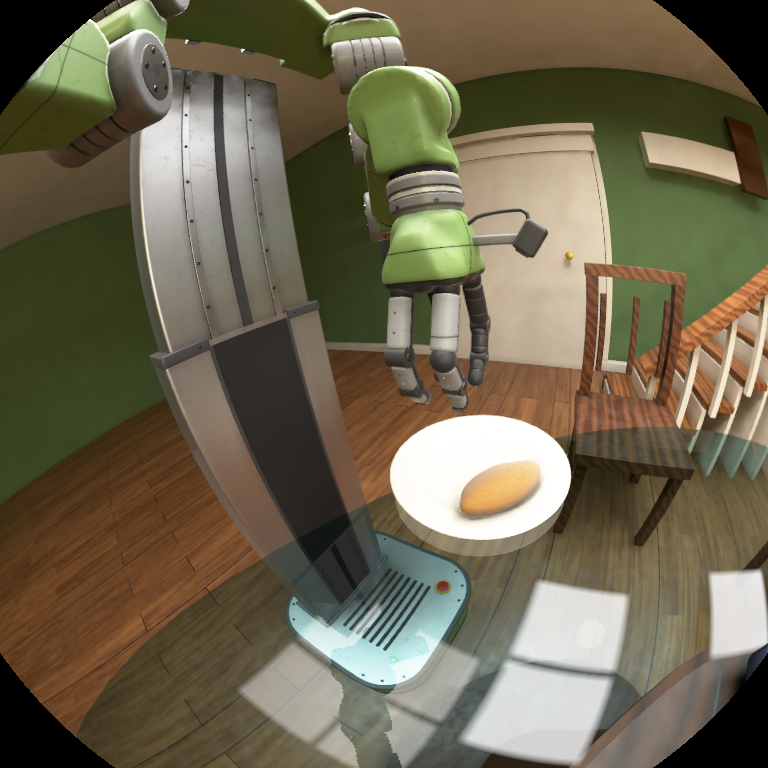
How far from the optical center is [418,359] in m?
3.119

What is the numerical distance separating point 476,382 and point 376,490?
126.5 centimetres

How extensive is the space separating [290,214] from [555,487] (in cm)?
56.1

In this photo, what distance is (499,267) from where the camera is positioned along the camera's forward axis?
2.318 meters

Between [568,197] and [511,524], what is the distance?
8.651 feet

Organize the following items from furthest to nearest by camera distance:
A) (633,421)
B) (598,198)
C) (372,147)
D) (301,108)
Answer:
(301,108)
(598,198)
(633,421)
(372,147)

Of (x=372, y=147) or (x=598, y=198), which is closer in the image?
(x=372, y=147)

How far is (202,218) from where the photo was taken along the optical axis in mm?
275

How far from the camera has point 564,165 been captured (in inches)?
60.26

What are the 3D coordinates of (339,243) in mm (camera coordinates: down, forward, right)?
(-1865, 3406, -591)

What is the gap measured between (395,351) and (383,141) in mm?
164

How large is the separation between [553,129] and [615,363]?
2.189 metres

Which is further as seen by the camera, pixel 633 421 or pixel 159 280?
pixel 633 421

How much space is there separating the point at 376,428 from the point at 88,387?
4051 millimetres

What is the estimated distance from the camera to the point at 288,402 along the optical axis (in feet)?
1.439

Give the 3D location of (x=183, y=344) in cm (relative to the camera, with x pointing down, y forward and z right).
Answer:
(-5.0, 29.2, -25.2)

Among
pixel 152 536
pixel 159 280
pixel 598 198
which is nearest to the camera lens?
pixel 159 280

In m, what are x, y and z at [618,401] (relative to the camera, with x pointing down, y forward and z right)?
(0.076, 0.929, 1.017)

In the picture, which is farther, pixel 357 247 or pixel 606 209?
pixel 357 247

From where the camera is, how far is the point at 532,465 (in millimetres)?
306

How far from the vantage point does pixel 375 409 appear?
2207 mm

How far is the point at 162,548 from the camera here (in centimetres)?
102.8

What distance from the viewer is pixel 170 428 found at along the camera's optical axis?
2427 millimetres
